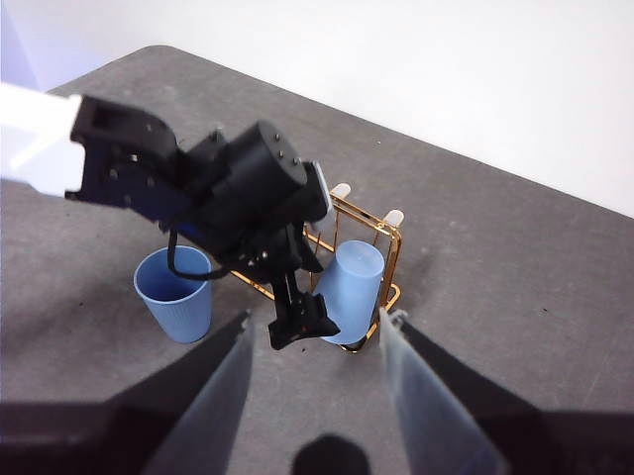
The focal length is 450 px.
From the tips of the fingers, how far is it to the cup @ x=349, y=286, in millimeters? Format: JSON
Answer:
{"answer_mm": 343}
